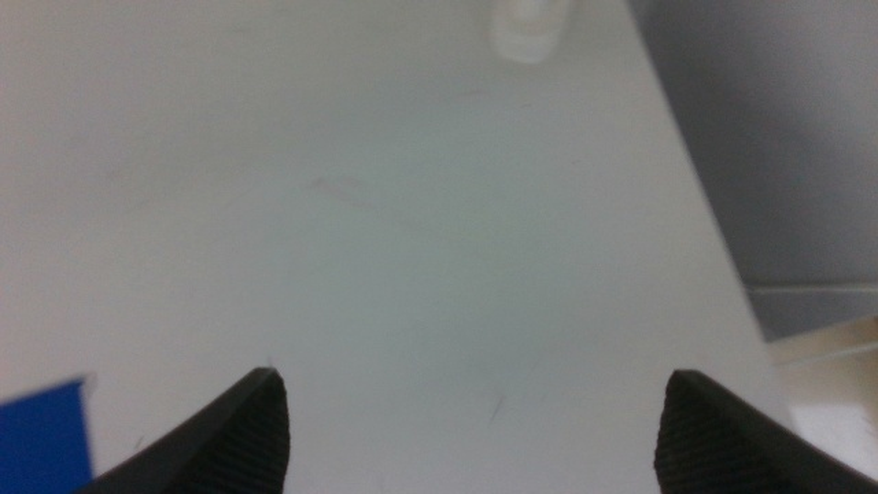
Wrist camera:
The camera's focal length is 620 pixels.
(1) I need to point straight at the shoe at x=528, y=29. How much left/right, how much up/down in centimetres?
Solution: right by 5.3 cm / up by 6.2 cm
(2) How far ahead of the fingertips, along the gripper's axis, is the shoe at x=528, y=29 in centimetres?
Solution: 35.0 cm
